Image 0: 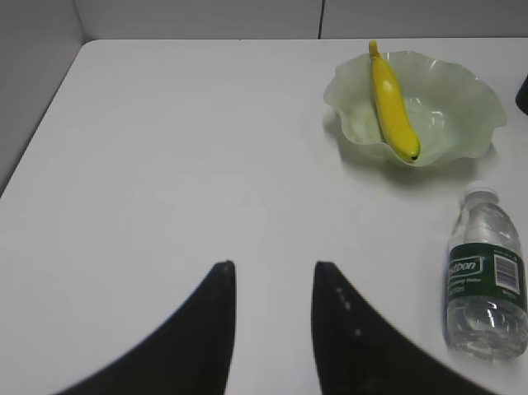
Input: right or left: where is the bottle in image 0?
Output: Right.
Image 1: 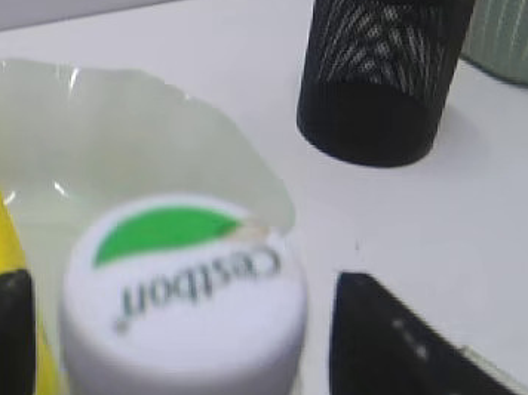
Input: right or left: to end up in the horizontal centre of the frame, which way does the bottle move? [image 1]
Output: Right.
